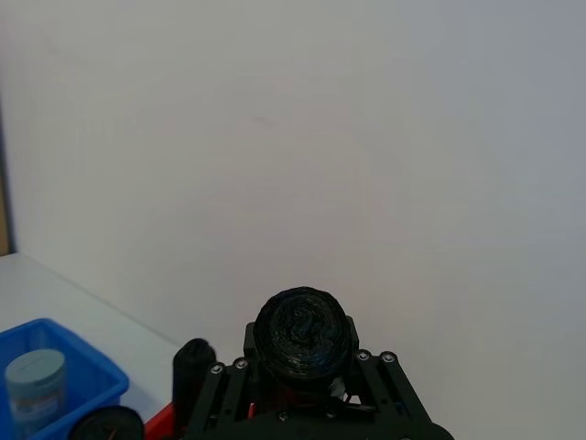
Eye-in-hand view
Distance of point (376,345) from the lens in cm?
38.1 cm.

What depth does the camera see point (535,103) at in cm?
27.1 cm.

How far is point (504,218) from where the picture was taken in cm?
29.9 cm.

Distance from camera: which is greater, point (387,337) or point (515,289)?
Point (387,337).

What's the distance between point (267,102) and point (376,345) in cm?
28.3 cm.

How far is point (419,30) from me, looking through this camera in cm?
29.7 cm.

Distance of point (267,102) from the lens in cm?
38.3 cm.

